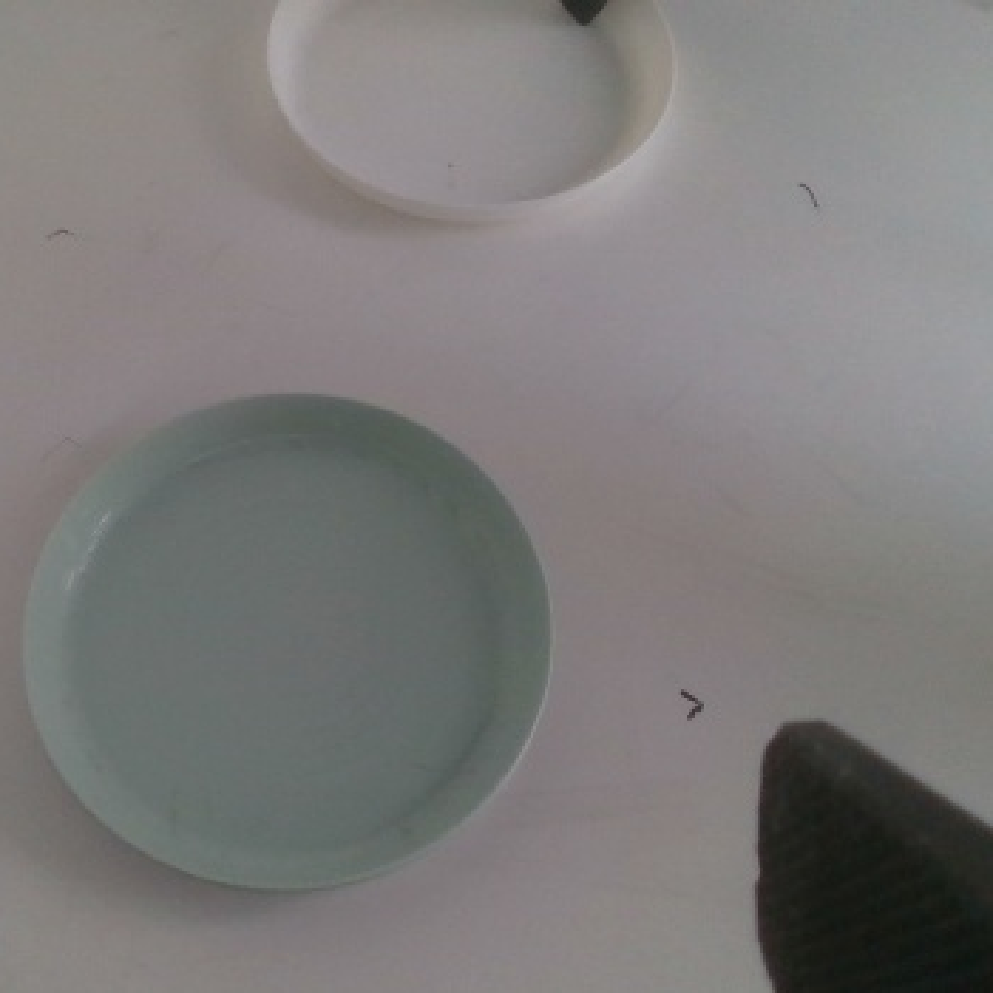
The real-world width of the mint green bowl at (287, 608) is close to 7.6in.
